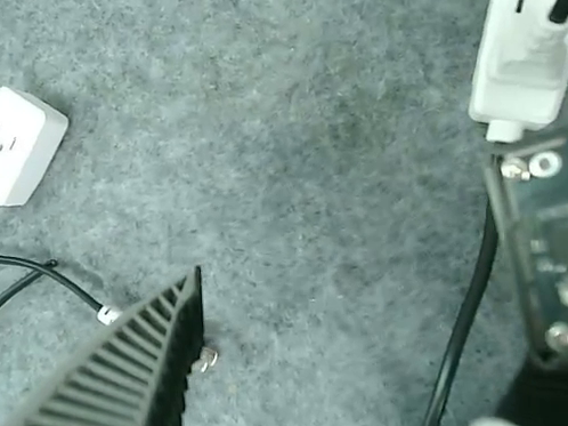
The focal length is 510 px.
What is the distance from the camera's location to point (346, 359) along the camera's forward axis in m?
0.21

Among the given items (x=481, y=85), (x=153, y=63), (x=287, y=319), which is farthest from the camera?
(x=153, y=63)

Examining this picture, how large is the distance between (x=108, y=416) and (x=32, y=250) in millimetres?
184

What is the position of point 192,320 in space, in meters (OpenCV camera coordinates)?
(-0.020, 0.023, 0.111)

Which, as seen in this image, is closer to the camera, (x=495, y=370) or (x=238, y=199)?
(x=495, y=370)

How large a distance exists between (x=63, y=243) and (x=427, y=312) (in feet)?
0.54

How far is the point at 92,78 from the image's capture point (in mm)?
240

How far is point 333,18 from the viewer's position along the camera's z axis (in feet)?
0.72

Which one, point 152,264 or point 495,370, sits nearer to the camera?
point 495,370

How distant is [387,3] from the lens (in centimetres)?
21.7

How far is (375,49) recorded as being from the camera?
21.6 cm

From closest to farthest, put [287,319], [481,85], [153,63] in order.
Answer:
[481,85], [287,319], [153,63]

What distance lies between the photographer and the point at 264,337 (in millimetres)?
216

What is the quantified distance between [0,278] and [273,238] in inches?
5.29

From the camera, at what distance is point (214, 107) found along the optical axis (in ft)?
0.75

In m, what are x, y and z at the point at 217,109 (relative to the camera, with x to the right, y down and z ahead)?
(-0.030, -0.046, 0.227)

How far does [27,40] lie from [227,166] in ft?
0.41

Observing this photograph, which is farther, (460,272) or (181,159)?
(181,159)

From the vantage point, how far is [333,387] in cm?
21.0

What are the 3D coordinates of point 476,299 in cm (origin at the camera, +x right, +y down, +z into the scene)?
(7.1, 3.2, 19.8)

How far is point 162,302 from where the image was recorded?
0.11 m

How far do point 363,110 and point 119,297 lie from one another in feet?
0.44
